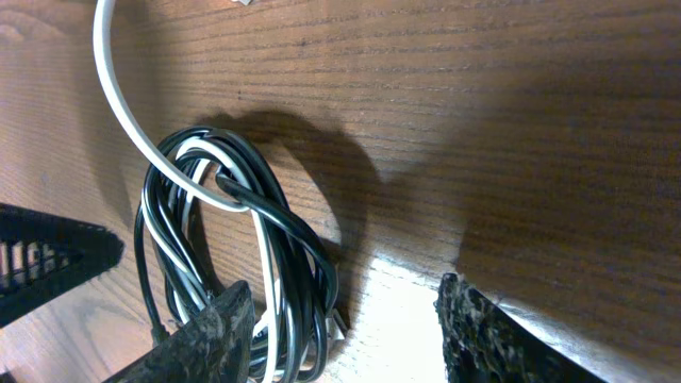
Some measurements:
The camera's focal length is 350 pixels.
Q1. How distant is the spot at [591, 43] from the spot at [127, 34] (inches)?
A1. 8.4

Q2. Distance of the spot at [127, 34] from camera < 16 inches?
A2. yes

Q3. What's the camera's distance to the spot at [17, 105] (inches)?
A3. 11.6

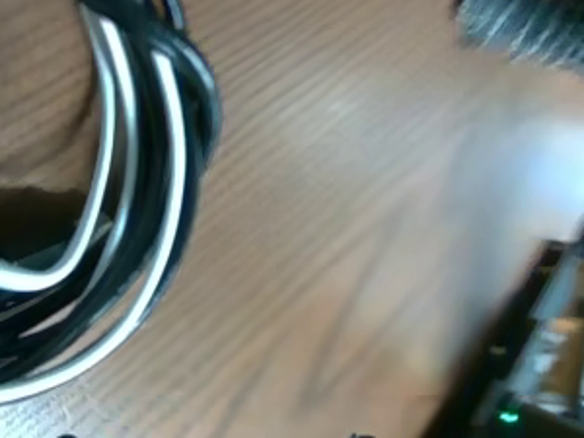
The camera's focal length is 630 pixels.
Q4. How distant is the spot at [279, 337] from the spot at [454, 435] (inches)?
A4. 9.9

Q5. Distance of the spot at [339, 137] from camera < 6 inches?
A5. no

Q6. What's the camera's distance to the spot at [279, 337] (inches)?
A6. 9.7

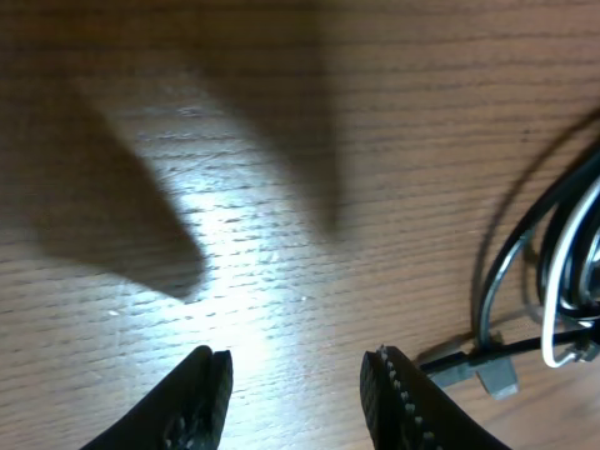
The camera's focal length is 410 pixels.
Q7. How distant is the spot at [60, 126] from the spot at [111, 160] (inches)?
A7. 0.4

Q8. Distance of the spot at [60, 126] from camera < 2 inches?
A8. no

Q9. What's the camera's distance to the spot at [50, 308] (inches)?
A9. 3.7

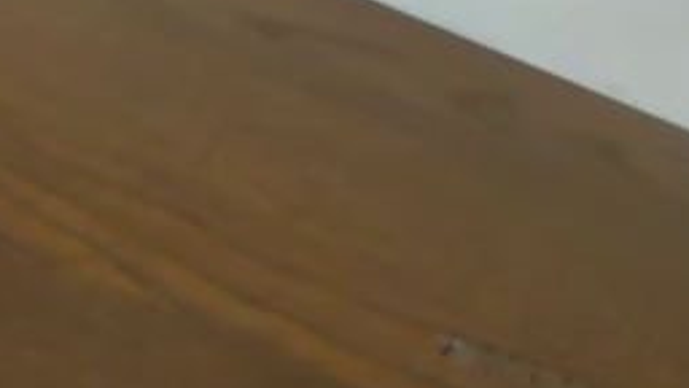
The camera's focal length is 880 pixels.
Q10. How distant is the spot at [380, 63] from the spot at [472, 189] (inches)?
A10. 4.6

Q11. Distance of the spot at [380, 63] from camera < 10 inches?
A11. no

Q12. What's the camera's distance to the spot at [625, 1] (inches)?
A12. 22.3

